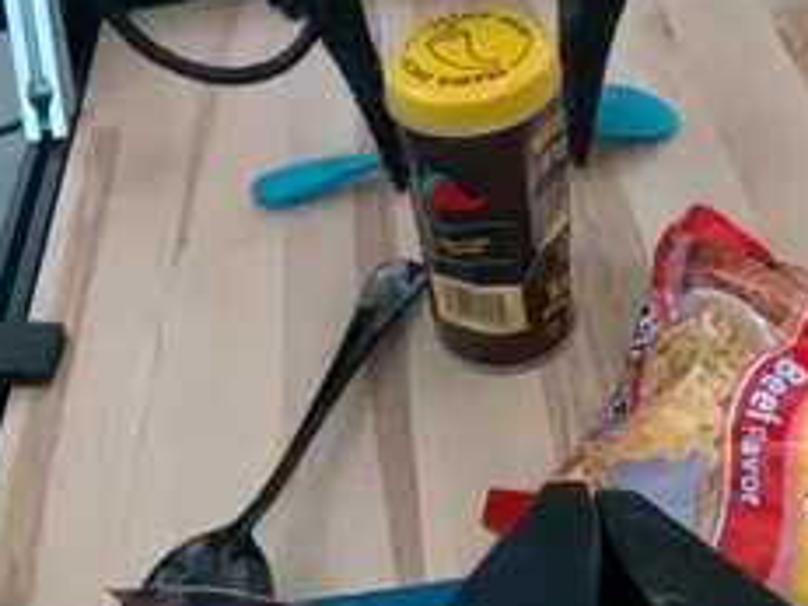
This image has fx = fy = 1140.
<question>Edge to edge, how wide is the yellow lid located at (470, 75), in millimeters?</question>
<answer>48 millimeters.</answer>
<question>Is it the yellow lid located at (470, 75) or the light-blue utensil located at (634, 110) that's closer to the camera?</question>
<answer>The yellow lid.</answer>
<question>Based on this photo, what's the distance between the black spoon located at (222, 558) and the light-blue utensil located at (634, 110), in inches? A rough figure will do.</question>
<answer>10 inches.</answer>
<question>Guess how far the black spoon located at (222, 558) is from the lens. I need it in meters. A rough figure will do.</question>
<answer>0.32 meters.</answer>
